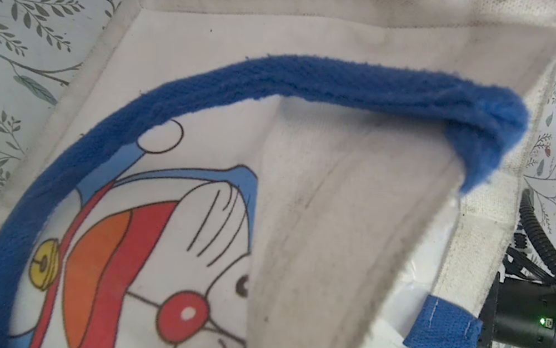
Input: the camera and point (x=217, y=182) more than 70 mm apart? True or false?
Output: true
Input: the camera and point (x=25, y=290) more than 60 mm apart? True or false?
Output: true
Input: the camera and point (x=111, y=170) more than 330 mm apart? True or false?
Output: false
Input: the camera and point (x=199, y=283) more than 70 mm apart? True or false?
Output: true
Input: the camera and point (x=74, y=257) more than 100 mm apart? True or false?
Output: true
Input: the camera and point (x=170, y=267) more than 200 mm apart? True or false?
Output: false
